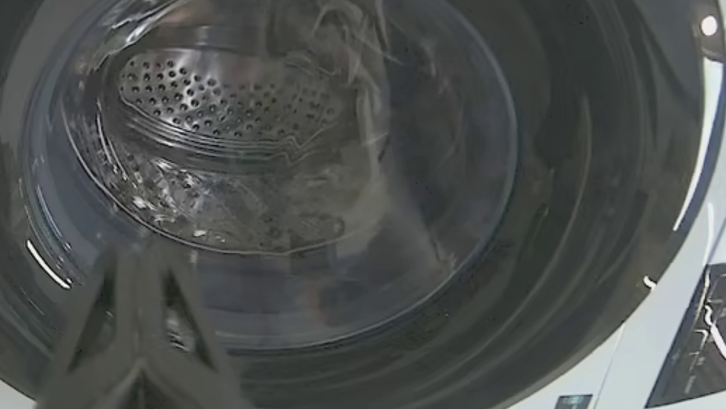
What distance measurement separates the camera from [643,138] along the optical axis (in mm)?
423

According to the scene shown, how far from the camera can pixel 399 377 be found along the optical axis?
1.760ft

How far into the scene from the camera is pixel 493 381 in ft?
1.738

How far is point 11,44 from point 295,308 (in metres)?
0.293

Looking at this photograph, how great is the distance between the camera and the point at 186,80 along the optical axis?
430 millimetres

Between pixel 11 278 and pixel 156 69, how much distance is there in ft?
0.584

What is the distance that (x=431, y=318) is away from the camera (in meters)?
0.525

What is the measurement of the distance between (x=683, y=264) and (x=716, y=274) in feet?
0.096

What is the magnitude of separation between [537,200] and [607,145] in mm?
54

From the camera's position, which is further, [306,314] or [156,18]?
[306,314]

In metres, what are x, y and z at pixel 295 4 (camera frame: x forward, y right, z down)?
(0.399, -0.038, -0.115)

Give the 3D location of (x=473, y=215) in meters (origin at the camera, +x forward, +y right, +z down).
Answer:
(0.489, 0.067, 0.007)

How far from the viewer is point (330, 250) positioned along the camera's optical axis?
530mm

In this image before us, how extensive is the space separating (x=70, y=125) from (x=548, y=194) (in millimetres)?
294

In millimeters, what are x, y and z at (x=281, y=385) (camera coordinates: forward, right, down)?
(543, -63, 139)

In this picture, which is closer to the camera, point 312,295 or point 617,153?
point 617,153

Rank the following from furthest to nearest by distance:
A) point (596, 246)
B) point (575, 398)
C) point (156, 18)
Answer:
point (575, 398) > point (596, 246) > point (156, 18)

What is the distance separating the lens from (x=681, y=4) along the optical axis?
0.384 metres

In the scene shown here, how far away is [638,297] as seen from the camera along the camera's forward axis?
0.489 meters

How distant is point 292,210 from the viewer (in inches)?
20.09

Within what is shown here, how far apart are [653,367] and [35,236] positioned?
478 mm

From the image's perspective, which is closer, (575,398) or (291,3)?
(291,3)

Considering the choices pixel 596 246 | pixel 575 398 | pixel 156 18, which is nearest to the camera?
pixel 156 18
